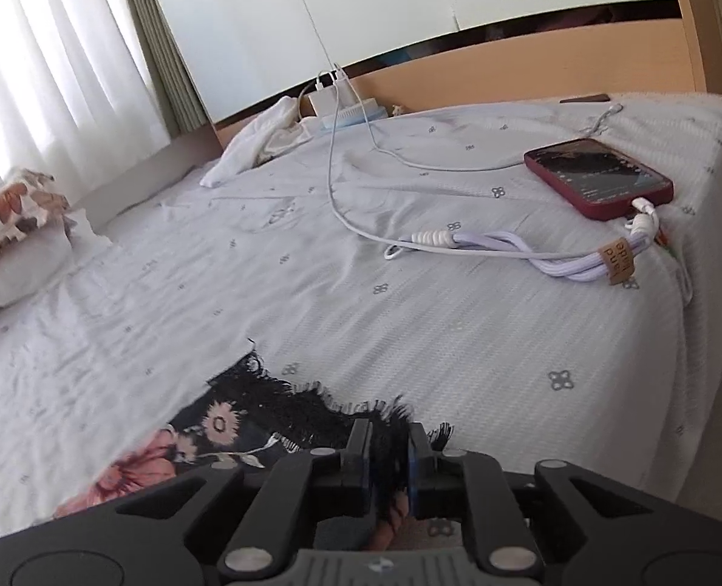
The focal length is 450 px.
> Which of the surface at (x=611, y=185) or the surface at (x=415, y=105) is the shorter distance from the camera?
Out of the surface at (x=611, y=185) and the surface at (x=415, y=105), closest to the camera is the surface at (x=611, y=185).
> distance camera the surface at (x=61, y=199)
The z-distance from the camera to the surface at (x=61, y=199) is 101.9 cm.
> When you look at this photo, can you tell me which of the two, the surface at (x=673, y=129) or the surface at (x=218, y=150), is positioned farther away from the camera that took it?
Of the surface at (x=673, y=129) and the surface at (x=218, y=150), the one sitting further away is the surface at (x=218, y=150).
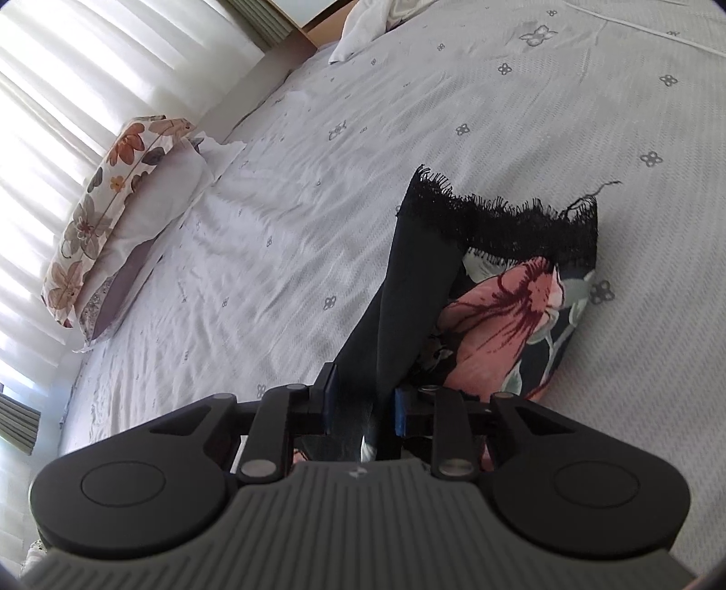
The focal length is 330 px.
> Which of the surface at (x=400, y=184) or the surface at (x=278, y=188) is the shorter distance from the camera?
Out of the surface at (x=400, y=184) and the surface at (x=278, y=188), closest to the camera is the surface at (x=400, y=184).
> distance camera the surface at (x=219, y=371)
The z-distance from the camera to the surface at (x=219, y=371) is 28.3 cm.
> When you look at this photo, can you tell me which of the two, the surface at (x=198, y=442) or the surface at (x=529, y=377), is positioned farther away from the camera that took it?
Of the surface at (x=198, y=442) and the surface at (x=529, y=377), the one sitting further away is the surface at (x=529, y=377).
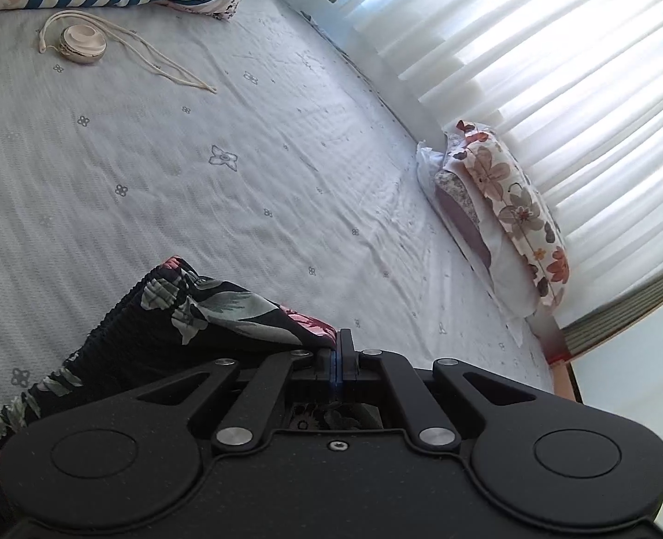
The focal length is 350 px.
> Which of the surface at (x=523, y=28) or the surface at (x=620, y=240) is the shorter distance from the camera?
Out of the surface at (x=523, y=28) and the surface at (x=620, y=240), closest to the camera is the surface at (x=523, y=28).
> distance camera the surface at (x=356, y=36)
The z-distance from the camera to the surface at (x=356, y=36) is 126.3 cm.
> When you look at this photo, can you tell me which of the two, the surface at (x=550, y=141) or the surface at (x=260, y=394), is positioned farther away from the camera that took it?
Of the surface at (x=550, y=141) and the surface at (x=260, y=394), the one sitting further away is the surface at (x=550, y=141).
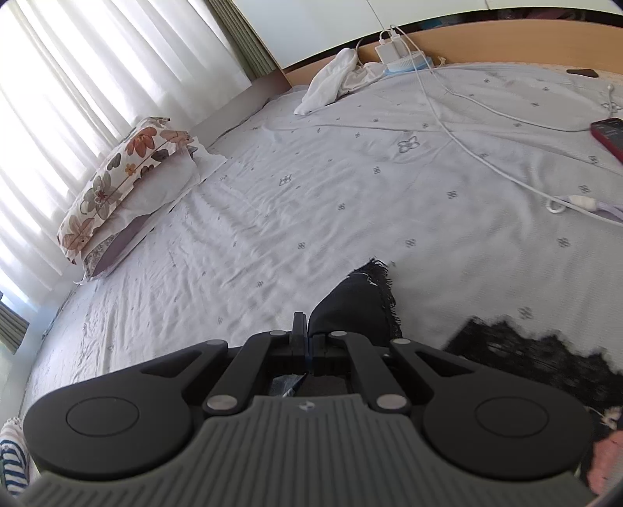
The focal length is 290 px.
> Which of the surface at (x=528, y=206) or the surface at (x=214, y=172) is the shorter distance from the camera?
Out of the surface at (x=528, y=206) and the surface at (x=214, y=172), closest to the camera is the surface at (x=528, y=206).
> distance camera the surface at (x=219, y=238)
The z-distance from the camera to the surface at (x=219, y=238) is 59.9 cm.
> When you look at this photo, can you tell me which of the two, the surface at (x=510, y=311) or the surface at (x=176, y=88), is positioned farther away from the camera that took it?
Of the surface at (x=510, y=311) and the surface at (x=176, y=88), the one sitting further away is the surface at (x=176, y=88).
